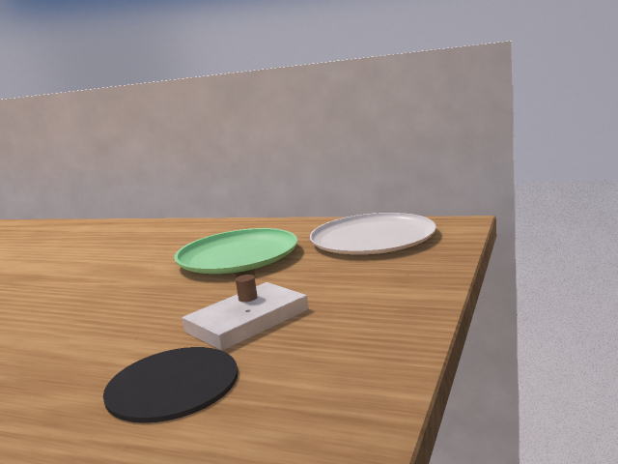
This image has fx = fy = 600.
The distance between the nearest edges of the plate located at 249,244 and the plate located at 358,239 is 1.6 cm.
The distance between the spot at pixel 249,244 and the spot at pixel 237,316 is 24.3 cm.
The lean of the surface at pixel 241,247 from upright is 90°.
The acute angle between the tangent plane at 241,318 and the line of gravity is 89°.
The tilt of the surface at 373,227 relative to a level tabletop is 0°.
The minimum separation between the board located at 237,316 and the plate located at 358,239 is 11.1 cm.
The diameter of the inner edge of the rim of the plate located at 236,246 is 13.8 cm.
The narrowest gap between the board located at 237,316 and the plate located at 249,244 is 6.2 cm.
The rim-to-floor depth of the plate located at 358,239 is 0.8 cm.
